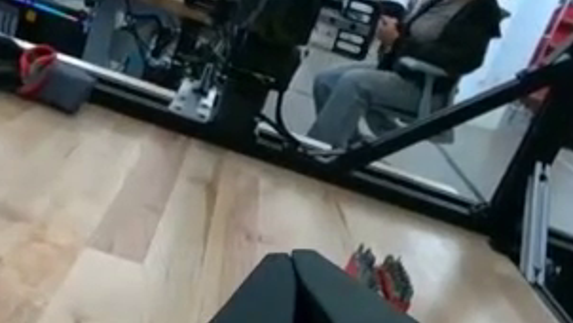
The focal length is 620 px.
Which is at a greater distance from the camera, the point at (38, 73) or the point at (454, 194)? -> point at (454, 194)
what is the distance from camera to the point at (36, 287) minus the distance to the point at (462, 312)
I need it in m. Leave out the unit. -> -0.187
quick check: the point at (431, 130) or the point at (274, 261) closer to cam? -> point at (274, 261)
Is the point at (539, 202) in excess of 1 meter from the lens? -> no
